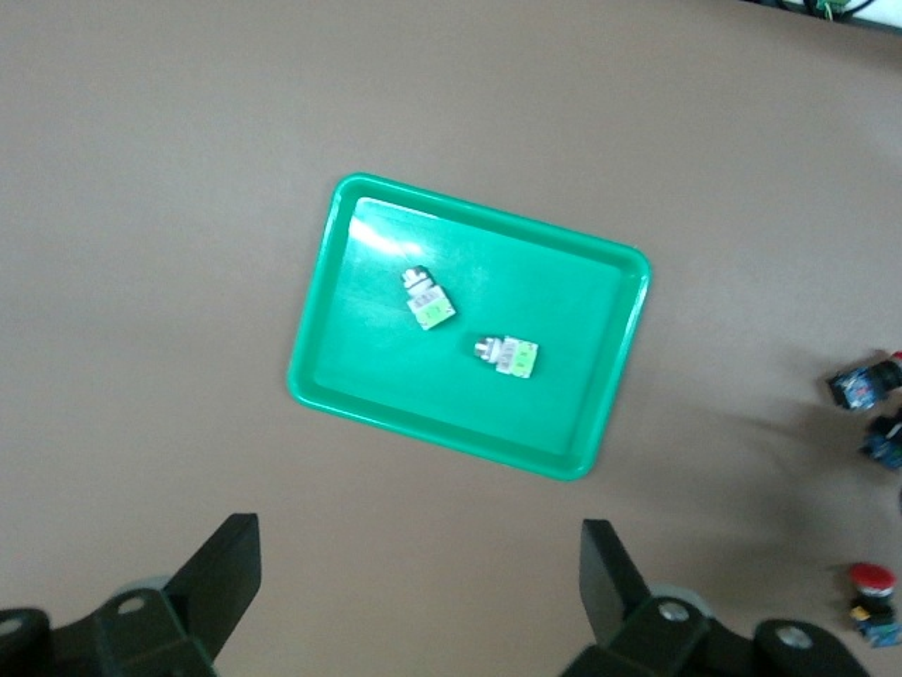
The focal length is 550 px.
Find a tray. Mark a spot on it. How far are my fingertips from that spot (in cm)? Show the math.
Where the fingertips would meet: pixel (421, 551), depth ≈ 16.4 cm
Tray: pixel (367, 367), depth ≈ 60.3 cm
Ahead = object depth - fingertip depth = 60.3 - 16.4 = 43.9 cm
Right of the fingertips ≈ -8.7 cm
Down from the fingertips ≈ -3.7 cm
Distance = sqrt(ahead^2 + right^2 + down^2) = sqrt(43.9^2 + (-8.7)^2 + (-3.7)^2) = 44.9 cm
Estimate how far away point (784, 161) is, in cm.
56.0
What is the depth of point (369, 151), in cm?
57.8
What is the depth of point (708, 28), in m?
0.551
